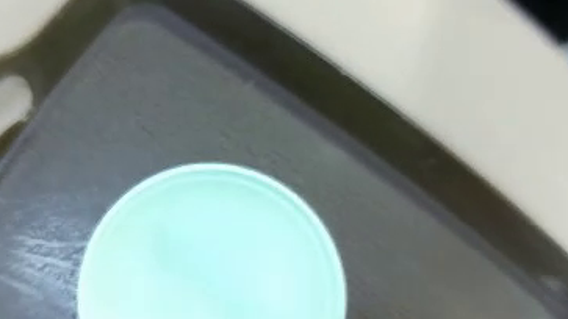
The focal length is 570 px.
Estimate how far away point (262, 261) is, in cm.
25.7
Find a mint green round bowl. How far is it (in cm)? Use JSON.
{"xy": [213, 293], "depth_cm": 25.8}
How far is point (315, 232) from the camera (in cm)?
24.1
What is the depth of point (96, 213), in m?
0.281
